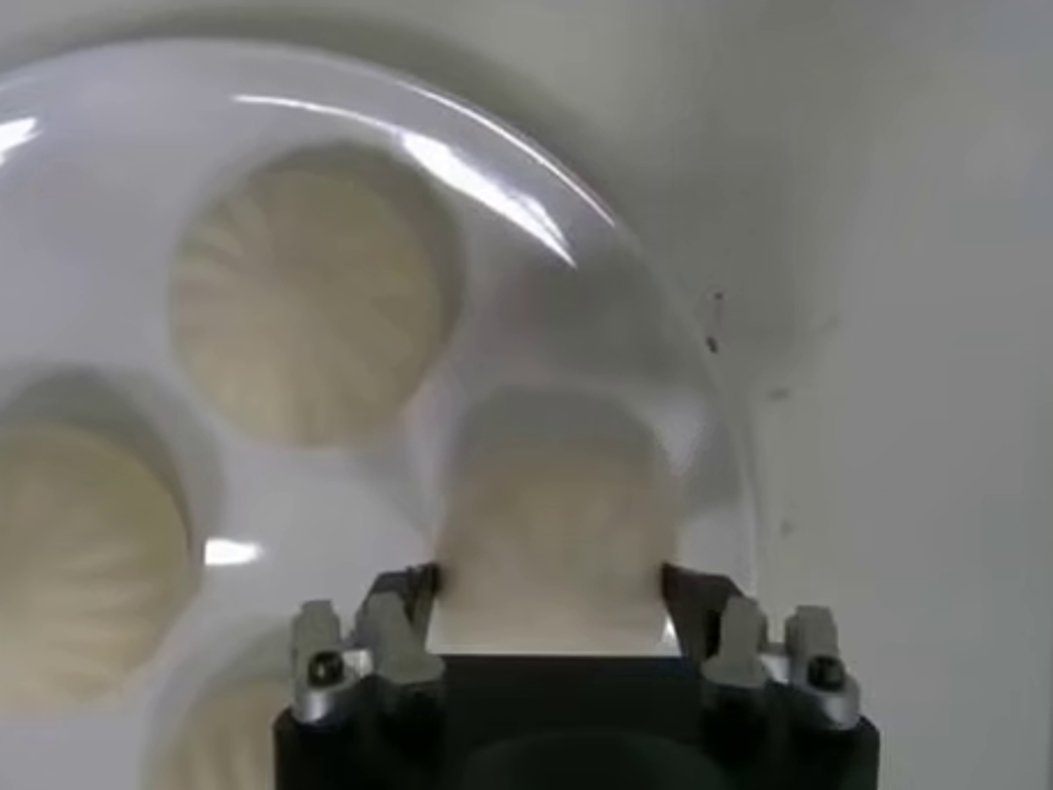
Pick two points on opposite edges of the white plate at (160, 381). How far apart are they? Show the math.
Real size ≈ 17.8 cm
Opposite edges: (38, 65), (260, 638)
Apparent size = √((260 − 38)² + (638 − 65)²) = 615 px
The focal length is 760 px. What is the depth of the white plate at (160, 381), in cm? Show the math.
Depth = focal length × real size ÷ apparent size = 760 × 17.8 ÷ 615 = 22.0 cm
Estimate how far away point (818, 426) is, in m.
0.272
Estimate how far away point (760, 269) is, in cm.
26.8
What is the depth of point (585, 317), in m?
0.244
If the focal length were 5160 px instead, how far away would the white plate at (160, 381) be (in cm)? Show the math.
Depth = focal length × real size ÷ apparent size = 5160 × 17.8 ÷ 615 = 149.3 cm
